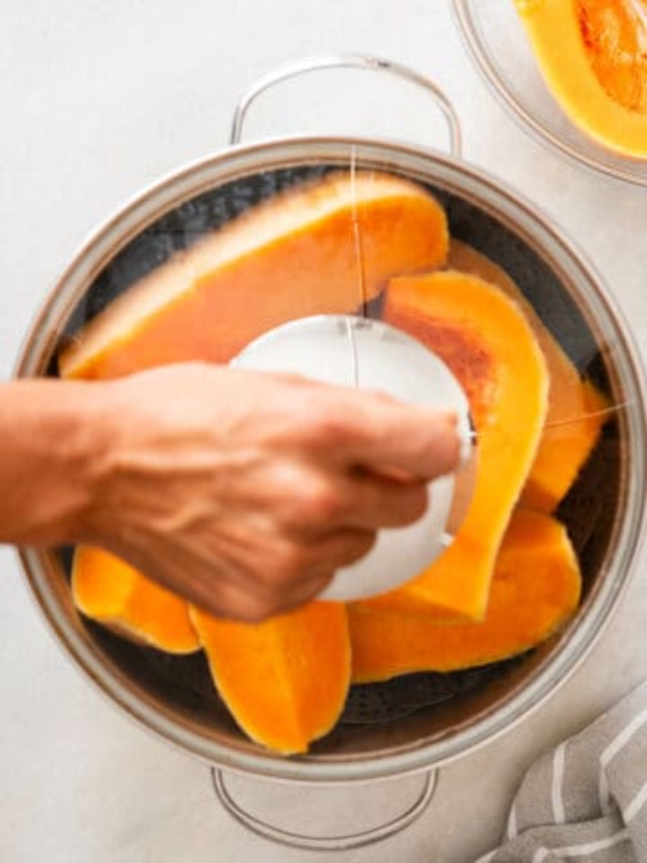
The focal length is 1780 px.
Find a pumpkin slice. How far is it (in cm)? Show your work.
Position in the image: (265, 274)
Edge pixels: (60, 364), (434, 202)
Size in the image = √((434 - 60)² + (364 - 202)²) = 408 px
Actual size ≈ 17.2 cm
Distance = focal length · actual size / size in the image = 1780 · 17.2 / 408 = 75.0 cm
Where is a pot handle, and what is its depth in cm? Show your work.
Position in the image: (349, 63)
Edge pixels: (252, 85), (444, 94)
Size in the image = √((444 - 252)² + (94 - 85)²) = 192 px
Actual size ≈ 8.5 cm
Distance = focal length · actual size / size in the image = 1780 · 8.5 / 192 = 78.8 cm
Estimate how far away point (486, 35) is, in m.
0.88
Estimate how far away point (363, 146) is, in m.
0.77
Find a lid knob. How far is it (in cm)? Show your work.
Position in the image: (399, 380)
Edge pixels: (338, 315), (428, 563)
Size in the image = √((428 - 338)² + (563 - 315)²) = 264 px
Actual size ≈ 10.6 cm
Distance = focal length · actual size / size in the image = 1780 · 10.6 / 264 = 71.5 cm
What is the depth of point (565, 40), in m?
0.83
